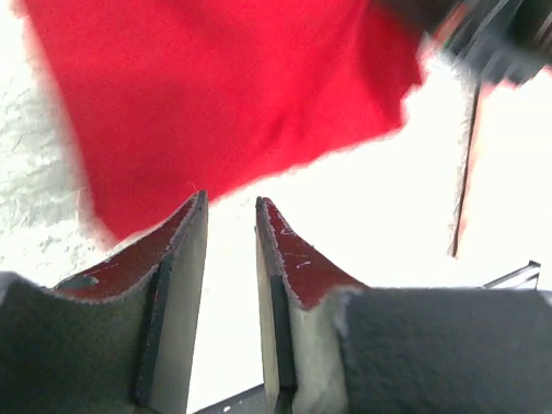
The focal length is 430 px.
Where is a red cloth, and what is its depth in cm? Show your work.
Location: (221, 53)
Opposite edges: (49, 63), (416, 63)
Size in the image = 416 − 49 = 367 px
Actual size ≈ 23.9 cm
Depth = focal length × actual size ÷ size in the image = 430 × 23.9 ÷ 367 = 28.0 cm
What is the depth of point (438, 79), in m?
0.431
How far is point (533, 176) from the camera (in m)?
0.535
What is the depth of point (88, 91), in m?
0.235
